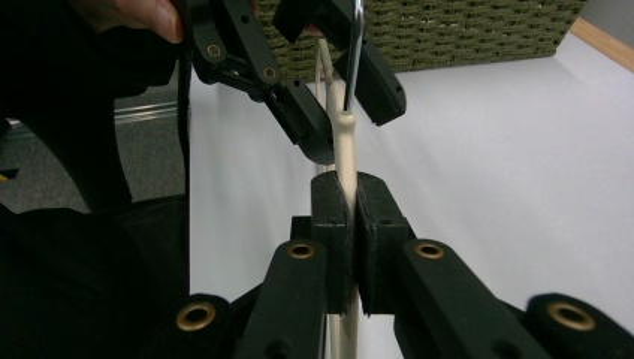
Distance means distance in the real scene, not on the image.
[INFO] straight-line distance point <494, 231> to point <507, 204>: 1.2 inches
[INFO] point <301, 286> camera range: 2.4 inches
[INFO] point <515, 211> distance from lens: 9.8 inches
